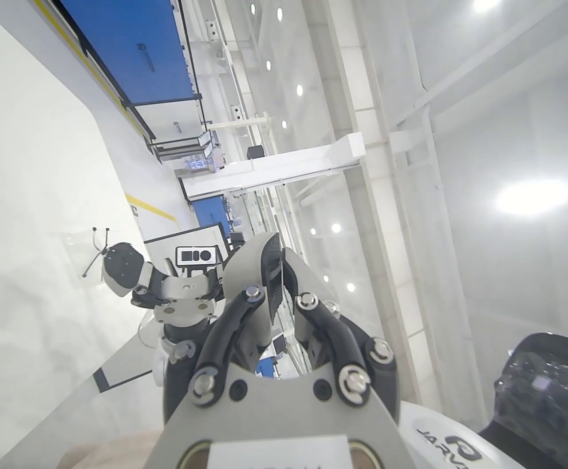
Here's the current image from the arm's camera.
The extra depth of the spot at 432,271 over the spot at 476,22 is 1.01 metres.
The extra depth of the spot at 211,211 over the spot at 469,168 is 1.17 metres.
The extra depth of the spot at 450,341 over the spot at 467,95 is 0.81 metres.
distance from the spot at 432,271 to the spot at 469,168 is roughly 1.47 metres
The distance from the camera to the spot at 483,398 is 2.74 metres.
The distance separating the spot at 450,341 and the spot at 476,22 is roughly 3.87 metres.
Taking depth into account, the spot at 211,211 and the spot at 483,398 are 4.90 metres apart.
